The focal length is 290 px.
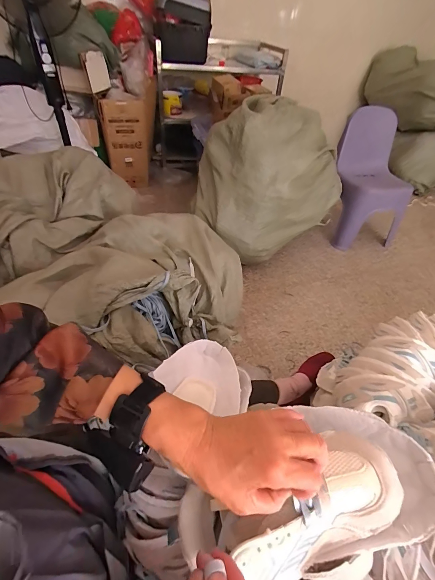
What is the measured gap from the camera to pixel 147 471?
0.286 metres

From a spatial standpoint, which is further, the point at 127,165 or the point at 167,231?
the point at 127,165

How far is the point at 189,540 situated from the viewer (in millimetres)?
293

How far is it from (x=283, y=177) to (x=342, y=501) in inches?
39.13

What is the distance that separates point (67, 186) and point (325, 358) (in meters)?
0.928

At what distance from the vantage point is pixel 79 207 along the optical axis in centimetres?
87.8

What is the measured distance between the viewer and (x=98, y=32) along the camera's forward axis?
1.089 meters

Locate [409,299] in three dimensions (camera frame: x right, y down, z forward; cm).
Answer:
(82.0, 3.9, 124.1)

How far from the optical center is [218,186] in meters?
1.068

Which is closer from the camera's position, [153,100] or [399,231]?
[153,100]

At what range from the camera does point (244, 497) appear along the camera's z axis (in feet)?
0.827

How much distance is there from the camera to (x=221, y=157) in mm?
1025

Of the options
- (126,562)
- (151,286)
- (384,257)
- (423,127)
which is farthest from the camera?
(423,127)

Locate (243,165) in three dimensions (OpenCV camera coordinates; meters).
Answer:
(0.090, -0.425, 0.985)

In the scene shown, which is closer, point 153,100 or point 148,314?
point 148,314

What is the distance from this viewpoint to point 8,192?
884 millimetres

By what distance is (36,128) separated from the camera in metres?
1.455

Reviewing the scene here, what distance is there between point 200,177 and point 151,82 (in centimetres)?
49.9

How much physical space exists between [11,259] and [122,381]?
2.242ft

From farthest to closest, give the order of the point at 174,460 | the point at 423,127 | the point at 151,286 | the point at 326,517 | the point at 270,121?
the point at 423,127 > the point at 270,121 > the point at 151,286 > the point at 326,517 > the point at 174,460

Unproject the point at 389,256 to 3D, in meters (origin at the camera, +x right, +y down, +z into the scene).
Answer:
(0.843, -0.164, 1.422)

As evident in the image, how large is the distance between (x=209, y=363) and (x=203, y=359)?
14 millimetres

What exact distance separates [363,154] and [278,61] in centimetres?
59.0
